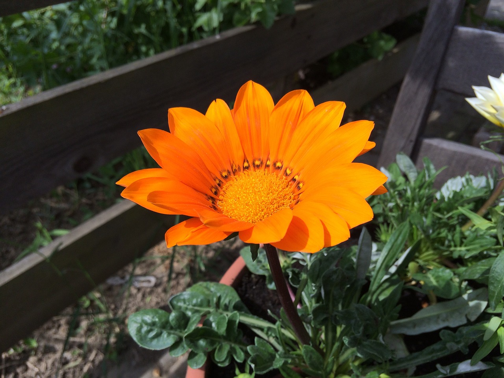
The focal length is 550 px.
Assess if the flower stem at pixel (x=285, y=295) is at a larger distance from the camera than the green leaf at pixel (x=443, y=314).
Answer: No
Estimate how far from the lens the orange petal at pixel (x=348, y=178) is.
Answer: Around 157 millimeters
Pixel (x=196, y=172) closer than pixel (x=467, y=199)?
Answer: Yes
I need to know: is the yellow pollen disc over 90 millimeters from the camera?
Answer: Yes
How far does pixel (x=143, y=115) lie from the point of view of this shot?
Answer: Around 303 millimeters
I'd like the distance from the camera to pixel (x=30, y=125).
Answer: Around 253 millimeters
